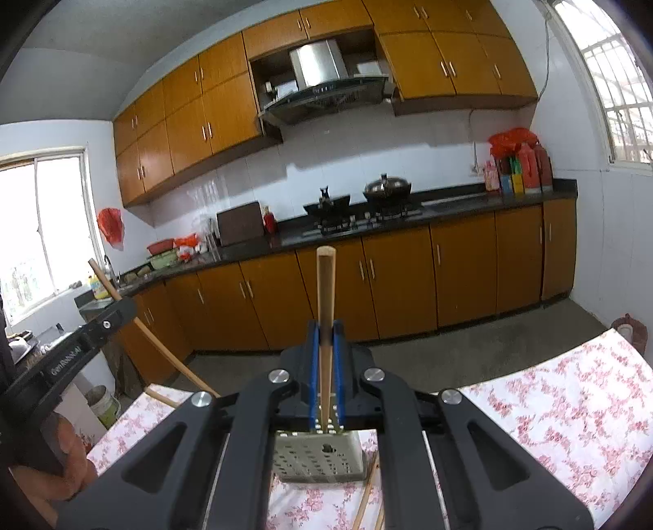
Figure out whether the holder near (316, 458) or point (276, 69) is nearer the camera. Use a full sentence.

Of point (276, 69) and the holder near (316, 458), the camera is closer to the holder near (316, 458).

Which one is more distant from the lens: point (349, 444) or point (498, 389)? Use a full sentence.

For point (349, 444) versus point (498, 389), the deeper object is point (498, 389).

Checking: how far is point (500, 367) from my camera right now (cm)? Use a full sentence.

Along the camera's viewing axis, point (500, 367) is 100.2 cm out.

depth of point (485, 338)
Measure in cm. Use a full sentence.

Point (485, 338) lies at roughly 125.9 cm from the camera.

What is the true 3D distance from point (498, 389) to the holder near (316, 458) (cm)? Use a full sentence.

Point (498, 389) and the holder near (316, 458) sit about 33.1 cm from each other.

